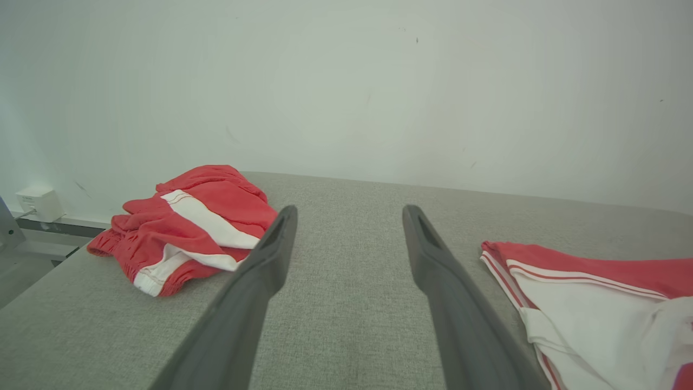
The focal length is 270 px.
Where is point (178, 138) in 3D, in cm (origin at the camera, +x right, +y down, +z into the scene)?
(-40.4, -16.2, 61.8)

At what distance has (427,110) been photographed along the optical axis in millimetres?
565

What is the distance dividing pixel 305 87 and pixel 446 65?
0.296 m

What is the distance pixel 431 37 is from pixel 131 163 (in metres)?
0.767

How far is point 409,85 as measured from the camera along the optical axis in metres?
0.545

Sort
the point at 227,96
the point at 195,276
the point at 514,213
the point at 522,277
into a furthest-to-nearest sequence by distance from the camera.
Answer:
the point at 227,96, the point at 514,213, the point at 522,277, the point at 195,276

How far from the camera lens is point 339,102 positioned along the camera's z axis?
1.859 feet

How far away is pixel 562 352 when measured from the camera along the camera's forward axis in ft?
0.628

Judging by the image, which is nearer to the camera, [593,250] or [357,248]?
[357,248]

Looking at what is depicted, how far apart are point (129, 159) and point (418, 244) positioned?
2.679ft

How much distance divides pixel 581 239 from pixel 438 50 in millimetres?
418

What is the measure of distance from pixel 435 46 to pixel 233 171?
45.2cm

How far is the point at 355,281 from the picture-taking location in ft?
0.808

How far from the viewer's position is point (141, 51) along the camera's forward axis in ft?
1.766

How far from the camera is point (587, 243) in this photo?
0.326 meters

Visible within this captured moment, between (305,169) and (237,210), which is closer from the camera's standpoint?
(237,210)

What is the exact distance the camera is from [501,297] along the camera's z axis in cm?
24.0

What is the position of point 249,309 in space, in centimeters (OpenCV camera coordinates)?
(-2.6, 2.7, 6.9)

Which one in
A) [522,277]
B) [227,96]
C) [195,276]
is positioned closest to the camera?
[195,276]

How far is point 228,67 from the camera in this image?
0.546 meters

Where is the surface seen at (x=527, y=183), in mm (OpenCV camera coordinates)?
(441, -54, 627)

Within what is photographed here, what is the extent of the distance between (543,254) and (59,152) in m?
1.051

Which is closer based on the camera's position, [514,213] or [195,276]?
[195,276]
